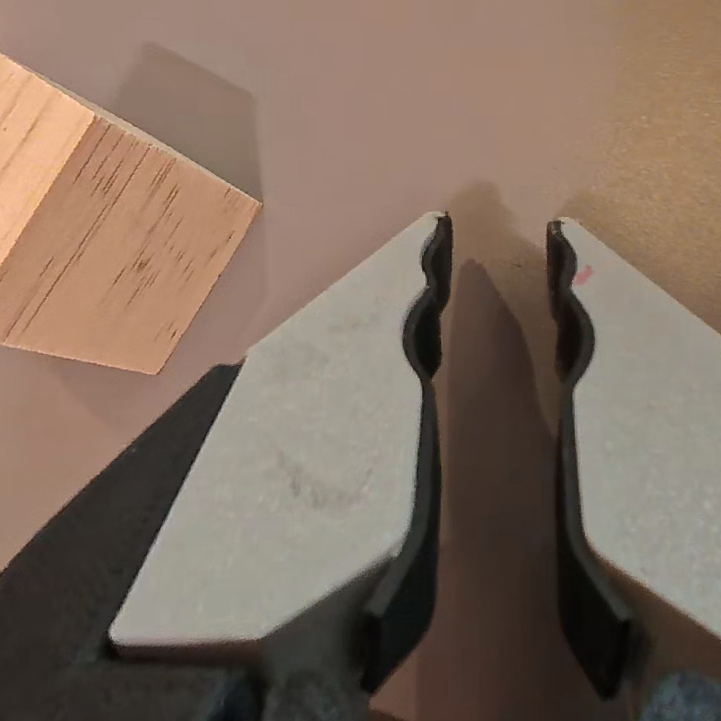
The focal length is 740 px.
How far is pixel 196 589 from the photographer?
0.244 ft

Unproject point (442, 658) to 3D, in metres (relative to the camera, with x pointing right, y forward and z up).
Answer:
(0.018, 0.149, -0.057)

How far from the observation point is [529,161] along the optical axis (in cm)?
15.7

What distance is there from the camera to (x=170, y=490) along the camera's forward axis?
8.4 cm

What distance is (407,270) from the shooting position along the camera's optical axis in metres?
0.113

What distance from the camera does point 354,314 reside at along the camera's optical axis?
0.105m

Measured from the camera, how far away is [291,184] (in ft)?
0.628

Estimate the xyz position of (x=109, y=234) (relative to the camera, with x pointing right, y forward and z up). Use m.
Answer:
(-0.051, 0.171, 0.028)

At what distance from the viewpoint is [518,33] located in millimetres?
164

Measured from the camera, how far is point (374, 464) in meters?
0.084

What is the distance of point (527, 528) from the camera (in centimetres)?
14.4
